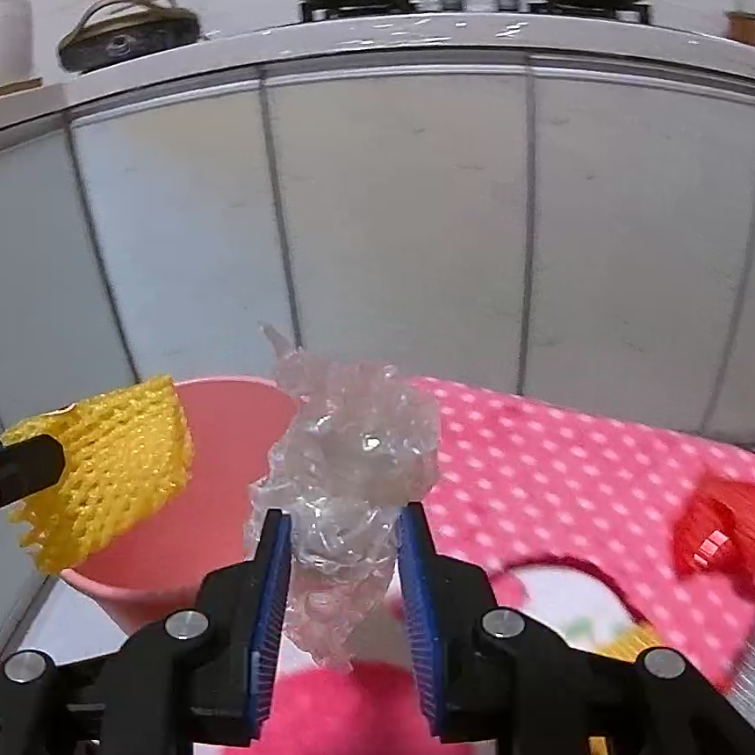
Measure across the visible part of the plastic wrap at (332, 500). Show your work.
True size: about 3.6 cm
Edges: (251, 492), (401, 507)
Size in the image = sqrt((401 - 251)^2 + (507 - 492)^2) = 151 px
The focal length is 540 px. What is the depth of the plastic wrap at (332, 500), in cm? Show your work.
Depth = focal length * true size / size in the image = 540 * 3.6 / 151 = 12.9 cm
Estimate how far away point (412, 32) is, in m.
0.63
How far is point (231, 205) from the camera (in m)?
0.84
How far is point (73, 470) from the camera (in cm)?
18.1
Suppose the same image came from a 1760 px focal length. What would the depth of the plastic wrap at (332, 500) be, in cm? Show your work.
Depth = focal length * true size / size in the image = 1760 * 3.6 / 151 = 42.0 cm
